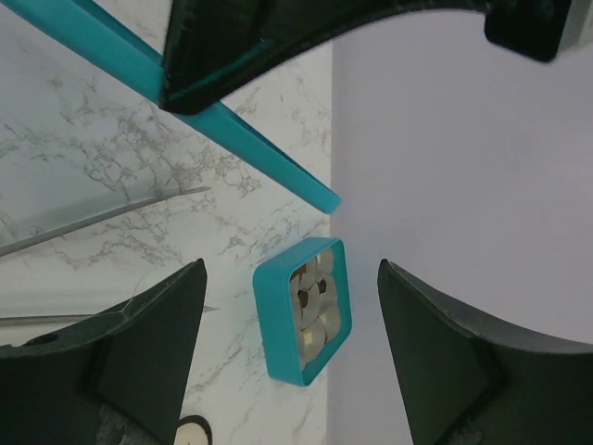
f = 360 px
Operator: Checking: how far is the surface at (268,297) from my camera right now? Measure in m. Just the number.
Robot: 0.500
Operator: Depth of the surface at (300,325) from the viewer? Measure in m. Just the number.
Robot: 0.574
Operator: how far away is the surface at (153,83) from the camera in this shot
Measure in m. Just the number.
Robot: 0.125
